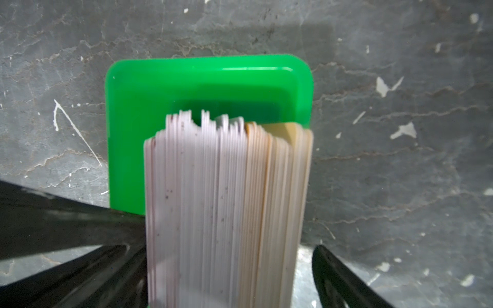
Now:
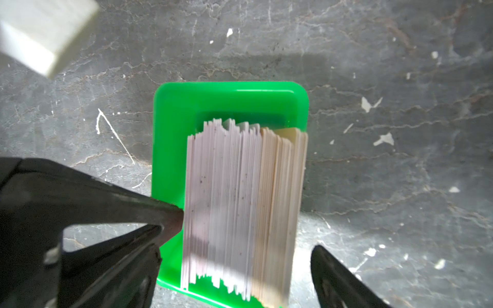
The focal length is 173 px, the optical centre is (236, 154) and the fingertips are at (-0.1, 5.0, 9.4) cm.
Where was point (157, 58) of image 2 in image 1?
[119, 34]
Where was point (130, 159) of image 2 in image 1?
[96, 161]
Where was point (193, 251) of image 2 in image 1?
[161, 286]
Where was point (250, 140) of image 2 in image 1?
[231, 141]
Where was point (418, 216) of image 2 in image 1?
[444, 224]
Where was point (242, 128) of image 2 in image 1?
[219, 124]
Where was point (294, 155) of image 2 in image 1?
[292, 162]
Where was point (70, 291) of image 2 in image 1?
out of view
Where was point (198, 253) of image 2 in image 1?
[167, 289]
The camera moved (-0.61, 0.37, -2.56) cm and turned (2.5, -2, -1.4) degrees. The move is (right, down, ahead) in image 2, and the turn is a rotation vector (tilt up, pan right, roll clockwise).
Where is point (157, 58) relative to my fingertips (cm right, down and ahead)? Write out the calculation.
Same point in image 1: (119, 34)
Lens distortion: small
Corrected for the turn = (119, 34) rotated by (-2.5, 2, 1.4) degrees = (133, 45)
Disparity in x = 133 - 157 = -24 px
Pixels from centre = 133 - 236 = -103 px
Depth = (focal length * move right - pixels from centre * move ahead) / disparity = (173 * (-0.61) - (-103) * (-2.56)) / (-24) = (-105.53 - 263.68) / (-24) = -369.21 / (-24) = 15.4 cm
Right of the camera ≈ -7.0 cm
Down from the camera ≈ -8.1 cm
From the fingertips = (right, down, depth) - fingertips = (-7.0, -8.1, 15.4) - (-0.1, 5.0, 9.4) = (-6.9, -13.1, 6.0) cm
If I closed now, would that point be between the fingertips? no
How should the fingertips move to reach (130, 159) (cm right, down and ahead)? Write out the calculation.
Same point in image 1: (96, 161)
Lens distortion: small
Corrected for the turn = (96, 161) rotated by (-2.5, 2, 1.4) degrees = (105, 165)
Disparity in x = 105 - 130 = -25 px
Pixels from centre = 105 - 236 = -131 px
Depth = (focal length * move right - pixels from centre * move ahead) / disparity = (173 * (-0.61) - (-131) * (-2.56)) / (-25) = (-105.53 - 335.36) / (-25) = -440.89 / (-25) = 17.6 cm
Right of the camera = (x - centre x) * depth / focal length = (130 - 236) * 17.6 / 173 = -10.8 cm
Down from the camera = (y - centre y) * depth / focal length = (159 - 154) * 17.6 / 173 = 0.5 cm
From the fingertips = (right, down, depth) - fingertips = (-10.8, 0.5, 17.6) - (-0.1, 5.0, 9.4) = (-10.7, -4.5, 8.2) cm
If I closed now, would that point be between the fingertips? no
